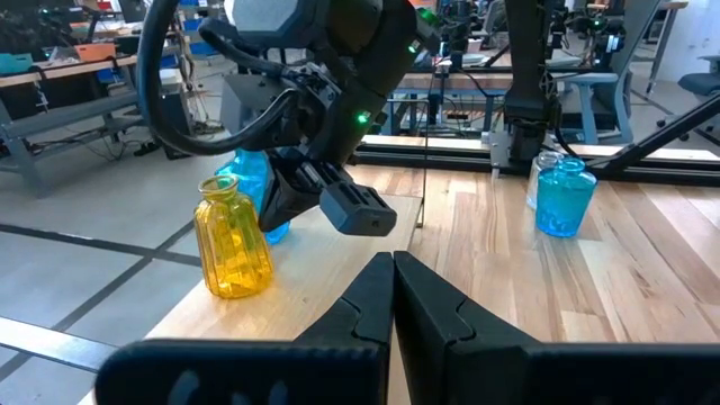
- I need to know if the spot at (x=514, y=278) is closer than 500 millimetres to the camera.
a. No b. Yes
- b
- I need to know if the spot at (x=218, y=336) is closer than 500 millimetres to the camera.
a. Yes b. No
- a
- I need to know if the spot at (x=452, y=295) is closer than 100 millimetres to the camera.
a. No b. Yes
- b
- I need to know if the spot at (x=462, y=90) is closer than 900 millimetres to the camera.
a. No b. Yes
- a
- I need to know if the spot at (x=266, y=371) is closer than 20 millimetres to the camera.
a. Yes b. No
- b
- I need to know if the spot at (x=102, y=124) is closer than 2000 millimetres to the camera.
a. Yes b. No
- b
